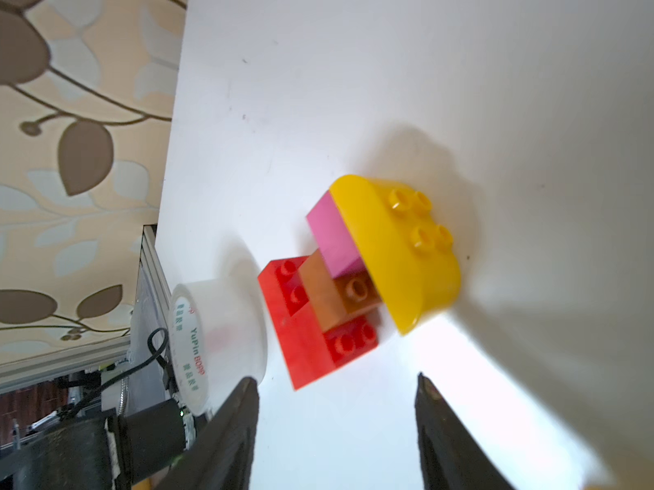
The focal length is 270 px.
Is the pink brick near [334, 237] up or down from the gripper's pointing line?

up

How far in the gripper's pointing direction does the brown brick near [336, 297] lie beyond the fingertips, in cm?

around 2.8 cm

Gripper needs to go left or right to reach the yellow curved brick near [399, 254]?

right

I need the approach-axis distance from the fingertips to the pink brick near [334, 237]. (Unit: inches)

around 1.4 in

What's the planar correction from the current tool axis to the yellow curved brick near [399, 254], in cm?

2.1 cm to the right, 4.3 cm up

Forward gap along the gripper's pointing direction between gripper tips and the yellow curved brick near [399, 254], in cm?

around 1.7 cm

